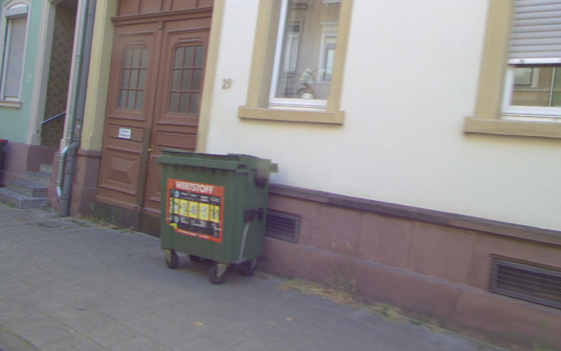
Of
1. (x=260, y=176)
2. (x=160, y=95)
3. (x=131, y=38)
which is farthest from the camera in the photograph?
(x=131, y=38)

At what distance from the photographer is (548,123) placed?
3.53m

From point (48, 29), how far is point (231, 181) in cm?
678

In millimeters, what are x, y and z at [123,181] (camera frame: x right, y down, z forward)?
(-2618, 98, 7377)

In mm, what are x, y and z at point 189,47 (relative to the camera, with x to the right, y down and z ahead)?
(-1364, -1870, 6573)

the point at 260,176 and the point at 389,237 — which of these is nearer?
the point at 389,237

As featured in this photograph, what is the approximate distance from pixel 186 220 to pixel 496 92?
341 cm

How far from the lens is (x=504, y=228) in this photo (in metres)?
3.60

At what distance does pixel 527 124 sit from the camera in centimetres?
355

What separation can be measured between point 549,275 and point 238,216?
292 centimetres

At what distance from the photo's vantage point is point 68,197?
7.64 meters

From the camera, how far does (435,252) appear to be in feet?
13.0

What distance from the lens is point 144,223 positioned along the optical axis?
6.91 meters

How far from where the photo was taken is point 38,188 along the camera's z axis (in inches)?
321

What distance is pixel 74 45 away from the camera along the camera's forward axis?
814 centimetres

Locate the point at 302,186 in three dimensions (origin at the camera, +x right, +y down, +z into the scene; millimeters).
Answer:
(265, 128, 4998)

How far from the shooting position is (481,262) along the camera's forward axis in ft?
12.2

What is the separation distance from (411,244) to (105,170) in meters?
5.65

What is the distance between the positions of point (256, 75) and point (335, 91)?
3.91ft

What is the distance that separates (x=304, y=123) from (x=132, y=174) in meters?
3.52

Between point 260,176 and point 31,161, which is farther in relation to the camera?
point 31,161

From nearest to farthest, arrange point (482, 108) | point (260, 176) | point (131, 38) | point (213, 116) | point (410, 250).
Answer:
1. point (482, 108)
2. point (410, 250)
3. point (260, 176)
4. point (213, 116)
5. point (131, 38)

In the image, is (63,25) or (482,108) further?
(63,25)
